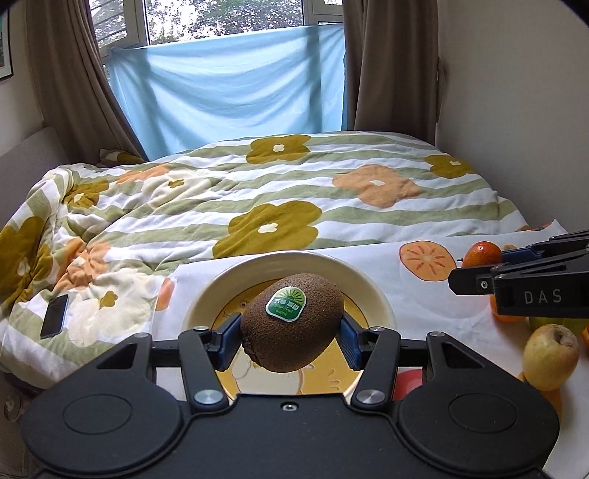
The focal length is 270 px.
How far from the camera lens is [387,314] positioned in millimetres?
236

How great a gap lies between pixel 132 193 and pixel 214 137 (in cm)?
68.3

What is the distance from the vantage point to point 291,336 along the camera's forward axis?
12.1cm

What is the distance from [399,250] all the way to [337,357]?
182 mm

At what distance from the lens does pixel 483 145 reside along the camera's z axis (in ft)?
3.074

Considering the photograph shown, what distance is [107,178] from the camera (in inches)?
37.87

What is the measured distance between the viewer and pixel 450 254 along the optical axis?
33.5cm

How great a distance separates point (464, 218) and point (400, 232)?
0.746ft

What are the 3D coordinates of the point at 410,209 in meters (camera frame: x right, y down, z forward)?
(0.347, -0.133, 0.732)

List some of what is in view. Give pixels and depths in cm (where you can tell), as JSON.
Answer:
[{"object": "brown kiwi", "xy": [293, 328], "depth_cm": 12.1}, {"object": "yellowish apple", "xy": [550, 356]}, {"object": "phone", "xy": [55, 315]}, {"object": "flowered quilt", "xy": [258, 192], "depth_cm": 84.7}, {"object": "fruit-print cloth", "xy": [423, 284], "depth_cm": 30.2}]

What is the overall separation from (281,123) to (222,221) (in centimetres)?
91.3

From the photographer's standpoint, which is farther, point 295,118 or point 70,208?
point 295,118

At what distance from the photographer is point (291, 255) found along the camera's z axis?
0.999ft

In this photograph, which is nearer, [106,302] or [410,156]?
[106,302]

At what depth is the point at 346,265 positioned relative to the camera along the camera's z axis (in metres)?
0.285

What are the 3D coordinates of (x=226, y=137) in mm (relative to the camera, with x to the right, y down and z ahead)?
(-349, -648, 1394)

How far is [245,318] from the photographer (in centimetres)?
13.2

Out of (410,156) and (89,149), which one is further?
(89,149)
